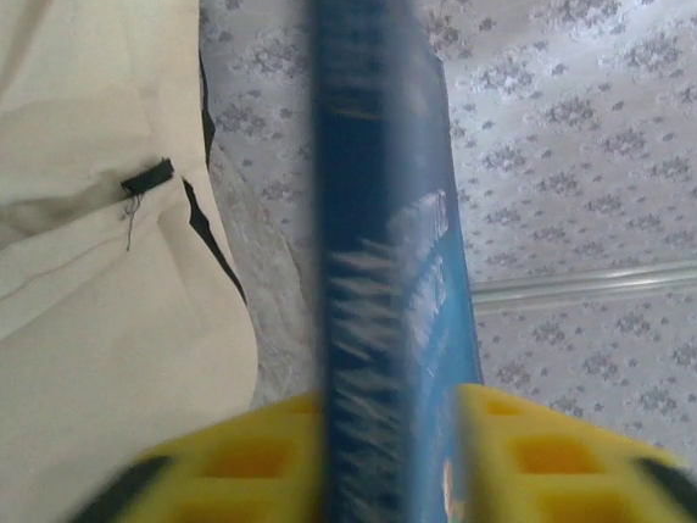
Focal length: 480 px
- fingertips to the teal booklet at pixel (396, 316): 0.042m.
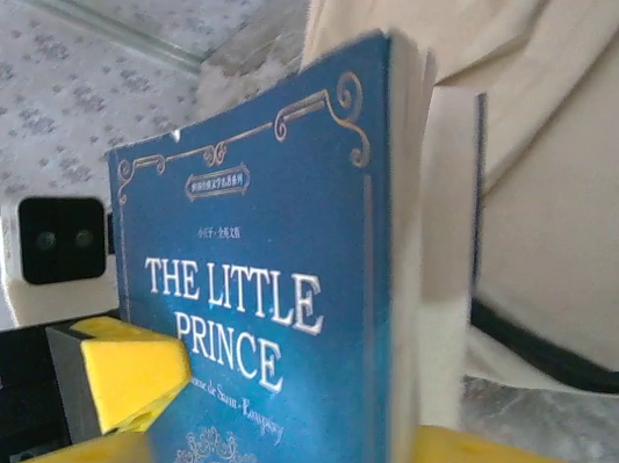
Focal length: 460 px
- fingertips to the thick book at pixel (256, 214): 0.056m.
